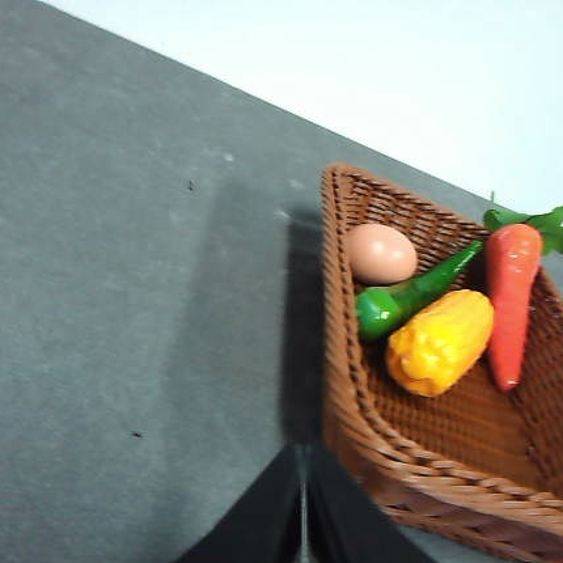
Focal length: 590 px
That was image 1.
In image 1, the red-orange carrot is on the right.
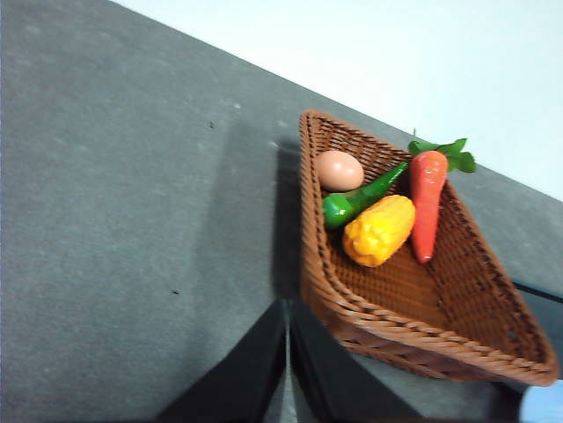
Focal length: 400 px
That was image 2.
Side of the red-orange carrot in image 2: right.
